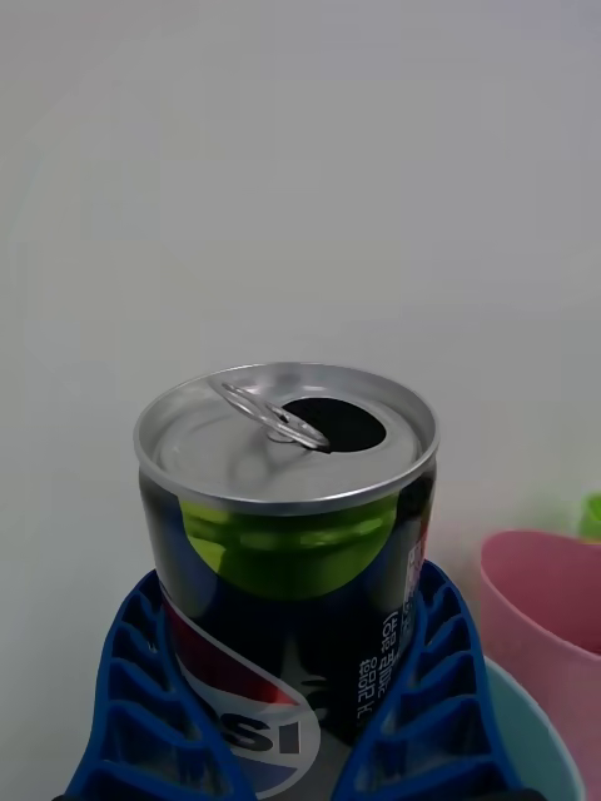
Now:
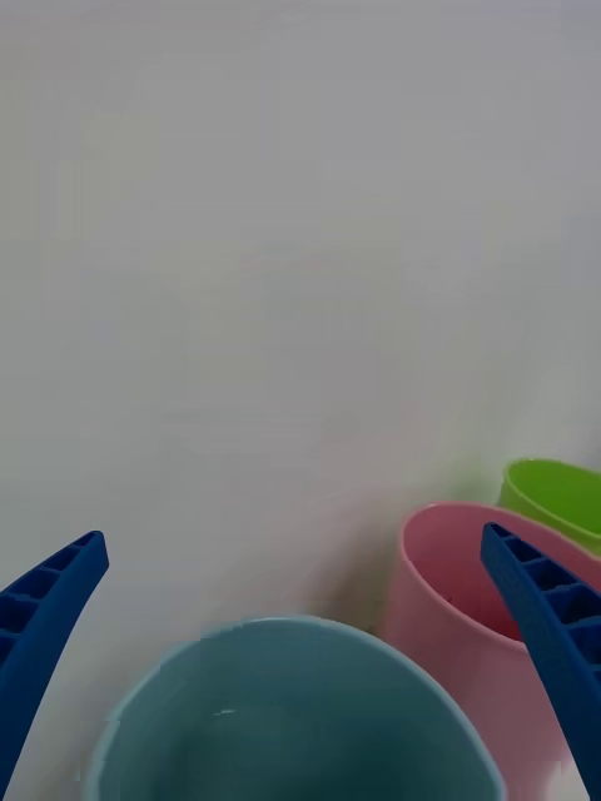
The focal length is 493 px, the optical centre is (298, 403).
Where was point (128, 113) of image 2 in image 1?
[257, 205]
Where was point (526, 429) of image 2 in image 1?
out of view
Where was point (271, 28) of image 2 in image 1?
[364, 130]
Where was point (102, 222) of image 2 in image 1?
[235, 287]
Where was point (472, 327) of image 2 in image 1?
[545, 363]
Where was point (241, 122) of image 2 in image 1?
[340, 203]
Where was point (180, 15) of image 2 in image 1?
[297, 131]
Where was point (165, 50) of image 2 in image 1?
[285, 157]
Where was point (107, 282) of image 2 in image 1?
[236, 332]
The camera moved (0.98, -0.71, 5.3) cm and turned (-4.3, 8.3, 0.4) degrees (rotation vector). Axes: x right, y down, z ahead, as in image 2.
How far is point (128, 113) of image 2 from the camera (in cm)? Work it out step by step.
Same point in image 1: (257, 205)
Lens distortion: small
With the camera's turn undone = (257, 205) rotated by (4.3, -8.3, -0.4) degrees = (179, 156)
Shift in x = 179 − 128 = 51 px
Pixels from centre = 179 − 298 = -119 px
Depth = (focal length × move right − pixels from centre × move ahead) / shift = (493 × 0.98 − (-119) × 5.3) / 51 = (483.14 − (-630.7)) / 51 = 1113.84 / 51 = 21.8 cm
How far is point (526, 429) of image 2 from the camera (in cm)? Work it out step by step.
Same point in image 1: out of view, so can't triangulate
Estimated depth ≈ 55.6 cm
